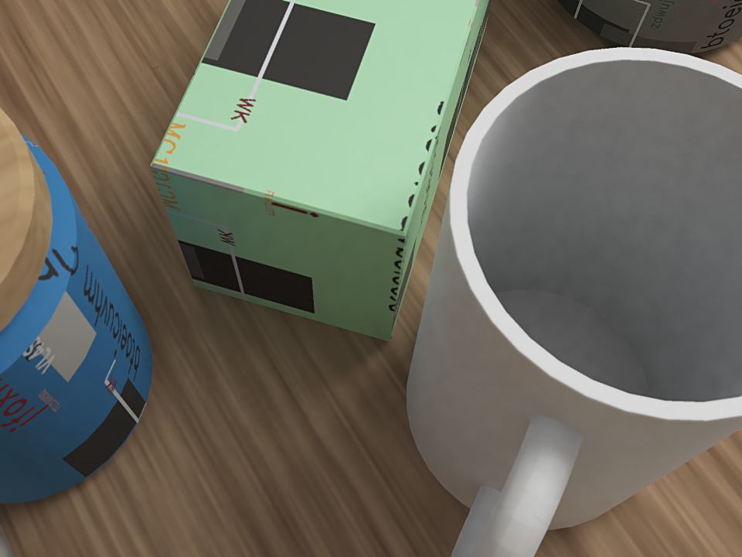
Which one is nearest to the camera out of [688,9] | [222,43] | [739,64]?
[222,43]

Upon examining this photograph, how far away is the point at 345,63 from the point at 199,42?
11.1 cm

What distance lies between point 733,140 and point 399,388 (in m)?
0.122

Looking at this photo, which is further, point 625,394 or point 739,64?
point 739,64

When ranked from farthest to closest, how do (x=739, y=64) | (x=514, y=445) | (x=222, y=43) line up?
(x=739, y=64), (x=222, y=43), (x=514, y=445)

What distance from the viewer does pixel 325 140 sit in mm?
209

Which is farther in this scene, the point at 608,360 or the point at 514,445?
the point at 608,360

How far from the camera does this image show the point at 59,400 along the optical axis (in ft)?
0.636

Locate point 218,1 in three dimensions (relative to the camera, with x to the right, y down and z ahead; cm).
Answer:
(-5.7, -10.3, 31.9)

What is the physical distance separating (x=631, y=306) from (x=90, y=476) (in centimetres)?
16.3

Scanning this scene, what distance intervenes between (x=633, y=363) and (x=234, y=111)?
140 millimetres

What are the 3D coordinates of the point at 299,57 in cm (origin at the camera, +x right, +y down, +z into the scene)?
(-1.8, -5.7, 22.0)

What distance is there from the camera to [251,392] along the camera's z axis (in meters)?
0.256

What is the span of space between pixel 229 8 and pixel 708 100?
12.3 cm

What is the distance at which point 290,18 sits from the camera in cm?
22.5

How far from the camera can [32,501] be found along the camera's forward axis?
0.241m

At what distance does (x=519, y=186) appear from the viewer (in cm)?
20.6

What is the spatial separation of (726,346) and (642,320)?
0.045 meters

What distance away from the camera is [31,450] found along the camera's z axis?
0.663ft

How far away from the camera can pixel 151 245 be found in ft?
0.903

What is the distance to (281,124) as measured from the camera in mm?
211

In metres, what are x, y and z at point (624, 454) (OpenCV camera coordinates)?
(0.047, 0.033, 0.160)

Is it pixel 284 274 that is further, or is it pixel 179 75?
pixel 179 75
